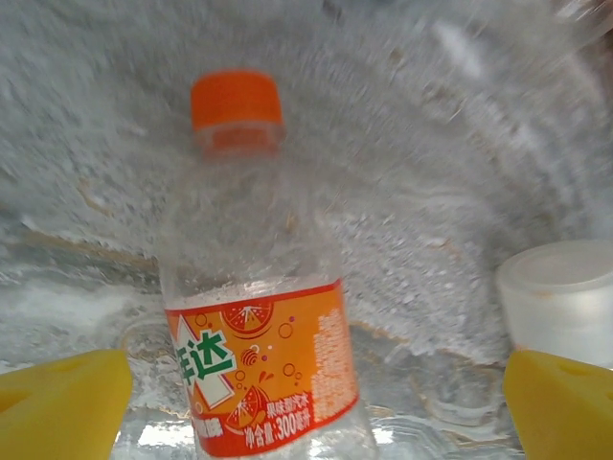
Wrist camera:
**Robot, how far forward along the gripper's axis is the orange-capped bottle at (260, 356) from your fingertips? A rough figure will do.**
Approximately 9 mm

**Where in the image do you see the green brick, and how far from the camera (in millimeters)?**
No green brick visible

